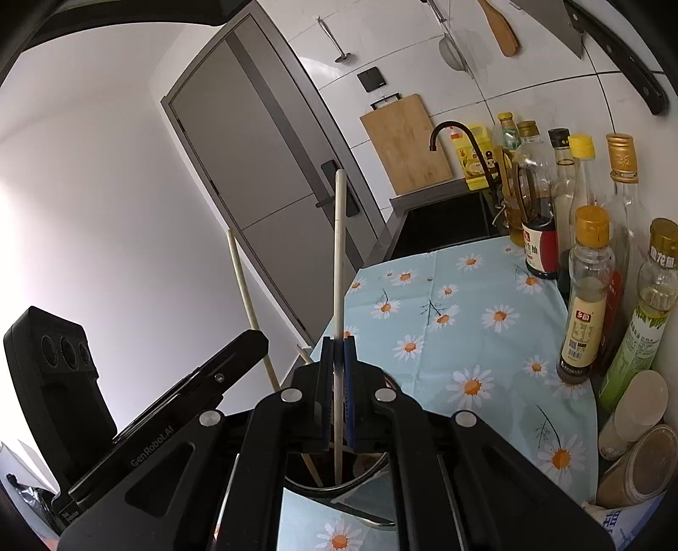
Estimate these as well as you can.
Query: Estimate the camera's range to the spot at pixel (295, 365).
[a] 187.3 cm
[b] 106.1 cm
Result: a
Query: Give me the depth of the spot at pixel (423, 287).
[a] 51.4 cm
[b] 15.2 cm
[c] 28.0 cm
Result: a
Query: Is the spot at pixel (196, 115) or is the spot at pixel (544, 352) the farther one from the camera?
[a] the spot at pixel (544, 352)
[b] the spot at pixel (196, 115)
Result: b
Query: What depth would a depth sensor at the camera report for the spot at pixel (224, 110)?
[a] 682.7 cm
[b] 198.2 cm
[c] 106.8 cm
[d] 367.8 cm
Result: c
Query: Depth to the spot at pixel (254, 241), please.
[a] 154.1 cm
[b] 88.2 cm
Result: a
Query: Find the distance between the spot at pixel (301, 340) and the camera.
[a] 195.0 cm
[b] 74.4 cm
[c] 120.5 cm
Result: a
